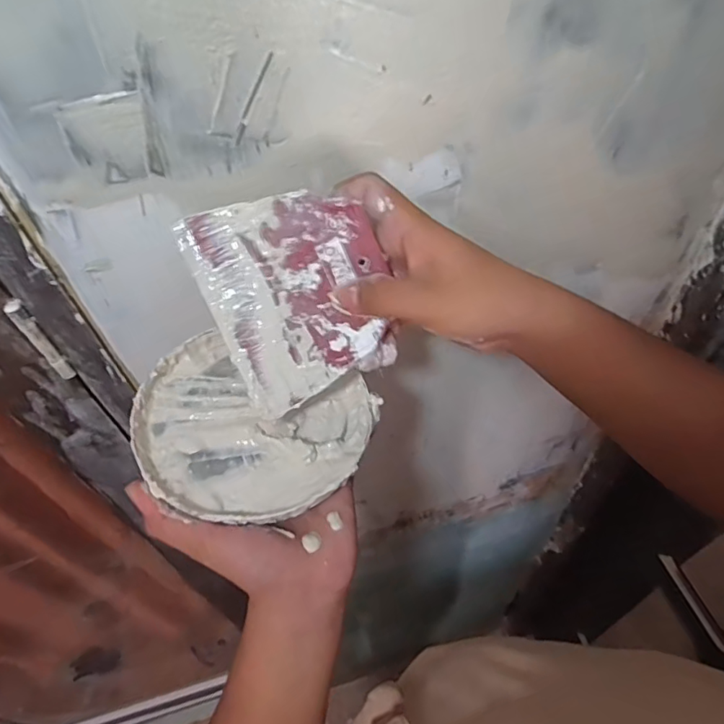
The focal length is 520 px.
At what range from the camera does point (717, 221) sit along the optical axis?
1.664 ft

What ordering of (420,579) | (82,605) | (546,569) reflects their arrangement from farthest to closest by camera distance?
1. (82,605)
2. (546,569)
3. (420,579)

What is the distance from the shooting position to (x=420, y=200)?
1.318ft

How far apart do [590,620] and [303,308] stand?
1.376 metres

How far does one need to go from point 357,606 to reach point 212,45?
1110 mm

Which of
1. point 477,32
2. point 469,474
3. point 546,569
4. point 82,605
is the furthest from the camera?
point 82,605

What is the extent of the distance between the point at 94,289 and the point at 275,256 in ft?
0.553

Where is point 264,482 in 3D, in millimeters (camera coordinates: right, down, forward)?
(-61, 76, 326)

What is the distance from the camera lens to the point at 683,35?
1.187ft

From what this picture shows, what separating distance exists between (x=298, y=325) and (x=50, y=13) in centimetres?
20.0

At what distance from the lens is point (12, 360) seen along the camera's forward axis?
42.3 cm

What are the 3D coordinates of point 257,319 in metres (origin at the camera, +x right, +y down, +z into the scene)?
(-0.062, -0.026, 0.310)

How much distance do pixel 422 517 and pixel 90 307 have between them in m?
0.645

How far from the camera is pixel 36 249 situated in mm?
353

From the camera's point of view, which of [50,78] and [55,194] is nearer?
[50,78]

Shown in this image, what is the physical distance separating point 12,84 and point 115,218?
9.1 cm

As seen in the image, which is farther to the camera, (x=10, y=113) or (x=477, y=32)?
(x=477, y=32)

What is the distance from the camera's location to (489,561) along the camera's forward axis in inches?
44.40

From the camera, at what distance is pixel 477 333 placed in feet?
0.990

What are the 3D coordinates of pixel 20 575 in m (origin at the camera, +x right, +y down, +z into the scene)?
(-0.823, 0.514, 1.256)

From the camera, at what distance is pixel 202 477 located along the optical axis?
32.7 cm

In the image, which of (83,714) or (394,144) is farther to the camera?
(83,714)

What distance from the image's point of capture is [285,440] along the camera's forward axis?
12.98 inches
